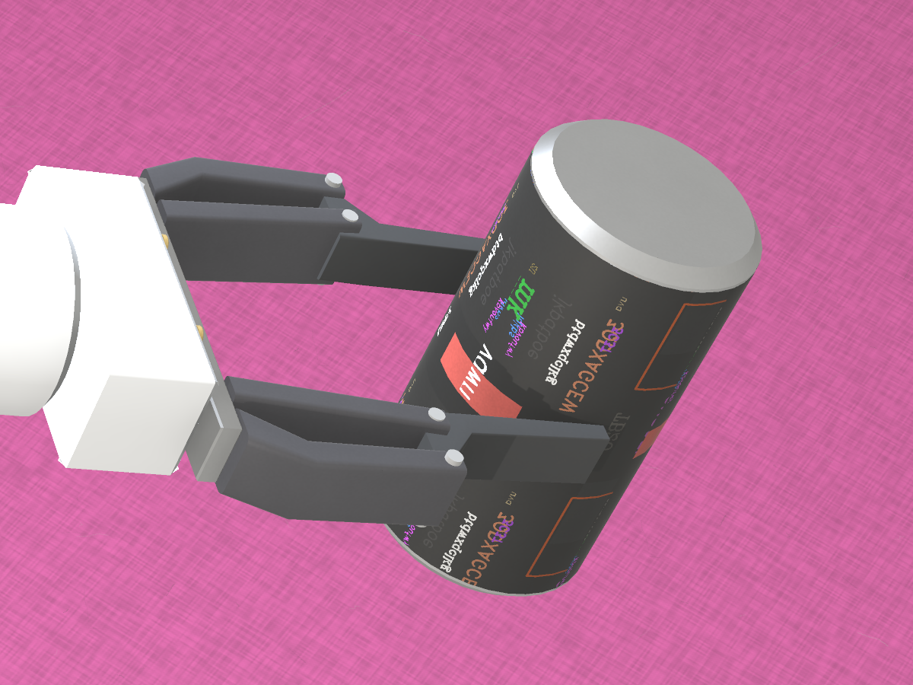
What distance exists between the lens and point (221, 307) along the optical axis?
2.317 m

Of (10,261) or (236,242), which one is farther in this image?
(236,242)

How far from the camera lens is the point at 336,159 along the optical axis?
94.65 inches

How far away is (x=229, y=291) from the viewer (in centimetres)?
232.6

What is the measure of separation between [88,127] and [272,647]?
425 mm

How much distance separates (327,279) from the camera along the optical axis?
96.6 centimetres

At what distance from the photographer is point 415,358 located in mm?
2308

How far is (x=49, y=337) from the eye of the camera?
0.869 meters

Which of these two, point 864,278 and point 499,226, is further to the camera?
point 864,278

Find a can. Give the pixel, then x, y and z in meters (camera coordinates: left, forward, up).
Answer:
[579,336], at (-0.032, 0.923, 0.001)

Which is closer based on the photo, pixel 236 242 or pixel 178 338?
pixel 178 338

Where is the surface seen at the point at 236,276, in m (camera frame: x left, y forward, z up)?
(0.058, 0.953, 0.017)

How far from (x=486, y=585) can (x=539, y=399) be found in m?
0.065

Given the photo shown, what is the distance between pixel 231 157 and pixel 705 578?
440 mm

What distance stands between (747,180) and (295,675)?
0.508 metres

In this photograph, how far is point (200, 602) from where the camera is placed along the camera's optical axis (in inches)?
85.70

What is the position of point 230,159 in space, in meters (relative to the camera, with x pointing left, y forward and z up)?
(0.150, 2.394, 0.122)

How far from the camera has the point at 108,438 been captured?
877 mm
